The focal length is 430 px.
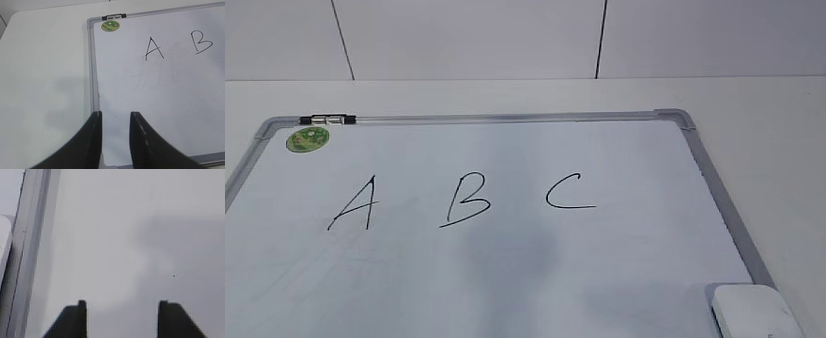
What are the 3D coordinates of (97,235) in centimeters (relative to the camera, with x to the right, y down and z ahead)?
(-1.3, -1.5, 37.8)

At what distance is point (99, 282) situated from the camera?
0.35 meters

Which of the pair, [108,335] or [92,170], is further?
[92,170]

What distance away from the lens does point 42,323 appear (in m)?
0.34

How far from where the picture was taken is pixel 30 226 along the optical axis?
369 millimetres

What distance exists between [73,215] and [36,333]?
113 millimetres

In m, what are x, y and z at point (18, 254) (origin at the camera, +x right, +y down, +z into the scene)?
(-0.077, 0.001, 0.354)

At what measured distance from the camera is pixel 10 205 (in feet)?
1.24

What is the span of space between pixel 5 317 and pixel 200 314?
0.15 metres

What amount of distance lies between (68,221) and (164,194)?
95 mm

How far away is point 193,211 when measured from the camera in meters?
0.40

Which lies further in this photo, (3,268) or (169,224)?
(169,224)

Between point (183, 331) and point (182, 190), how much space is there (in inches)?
12.70

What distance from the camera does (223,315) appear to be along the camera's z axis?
344 millimetres

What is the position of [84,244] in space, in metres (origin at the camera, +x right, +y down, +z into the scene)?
(-0.024, -0.008, 0.373)

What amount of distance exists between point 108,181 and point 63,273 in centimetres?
10.7

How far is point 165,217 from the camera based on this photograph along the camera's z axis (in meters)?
0.39

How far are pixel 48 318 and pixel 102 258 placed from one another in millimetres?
68

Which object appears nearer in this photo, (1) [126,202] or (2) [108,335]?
(2) [108,335]

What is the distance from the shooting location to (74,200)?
0.40 metres

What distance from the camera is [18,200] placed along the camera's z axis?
0.38m
